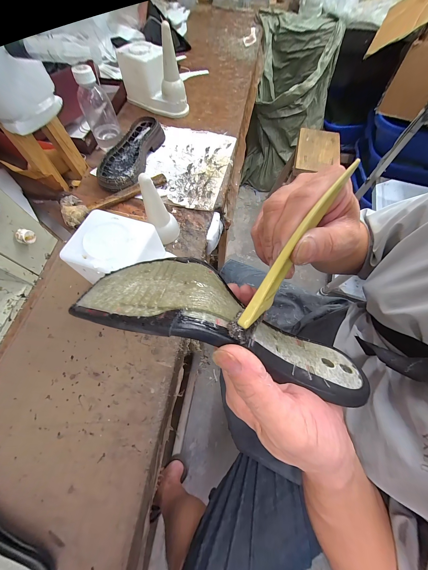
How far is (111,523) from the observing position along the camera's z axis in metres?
0.251

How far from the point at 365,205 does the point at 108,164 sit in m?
1.147

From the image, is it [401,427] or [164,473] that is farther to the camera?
[164,473]

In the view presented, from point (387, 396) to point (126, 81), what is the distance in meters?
0.971

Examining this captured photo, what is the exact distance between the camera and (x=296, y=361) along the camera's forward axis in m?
0.155

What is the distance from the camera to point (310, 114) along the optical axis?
1.109 metres

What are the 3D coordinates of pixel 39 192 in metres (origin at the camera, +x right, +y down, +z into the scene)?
(-0.397, -0.211, 0.456)

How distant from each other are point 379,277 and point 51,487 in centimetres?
51.7

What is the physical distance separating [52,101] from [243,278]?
0.553 metres

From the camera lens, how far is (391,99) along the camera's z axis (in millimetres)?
765

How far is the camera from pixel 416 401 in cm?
18.6

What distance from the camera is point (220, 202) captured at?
47.4cm

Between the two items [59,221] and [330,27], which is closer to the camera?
[59,221]

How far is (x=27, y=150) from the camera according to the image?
1.228 feet

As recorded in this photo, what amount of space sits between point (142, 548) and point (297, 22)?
1740 mm

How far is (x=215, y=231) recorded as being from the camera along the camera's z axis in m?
0.471

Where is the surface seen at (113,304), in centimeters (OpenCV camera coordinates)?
(-6.7, 1.3, 13.3)

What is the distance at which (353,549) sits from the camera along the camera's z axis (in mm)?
174

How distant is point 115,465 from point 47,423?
11.9 centimetres

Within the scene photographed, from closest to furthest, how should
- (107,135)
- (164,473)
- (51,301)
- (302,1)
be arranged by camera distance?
(51,301) < (107,135) < (164,473) < (302,1)

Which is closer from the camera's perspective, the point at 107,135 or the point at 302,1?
the point at 107,135

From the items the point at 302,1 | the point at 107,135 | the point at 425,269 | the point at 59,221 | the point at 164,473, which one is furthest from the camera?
the point at 302,1

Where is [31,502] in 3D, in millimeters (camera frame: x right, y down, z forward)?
(-235, 281, 258)
